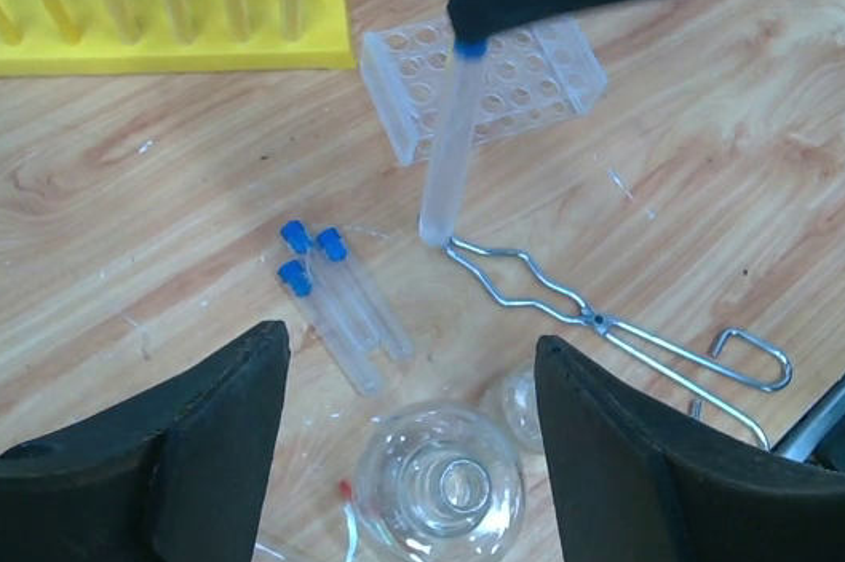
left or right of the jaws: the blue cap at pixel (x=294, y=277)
Left.
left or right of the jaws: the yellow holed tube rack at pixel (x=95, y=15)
Left.
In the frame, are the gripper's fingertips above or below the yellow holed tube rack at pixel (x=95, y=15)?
Below.
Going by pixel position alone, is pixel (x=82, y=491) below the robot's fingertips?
Yes.
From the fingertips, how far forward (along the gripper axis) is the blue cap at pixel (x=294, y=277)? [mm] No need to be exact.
Approximately 131 millimetres.
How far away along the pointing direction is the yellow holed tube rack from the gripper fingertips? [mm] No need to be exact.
Approximately 268 millimetres.
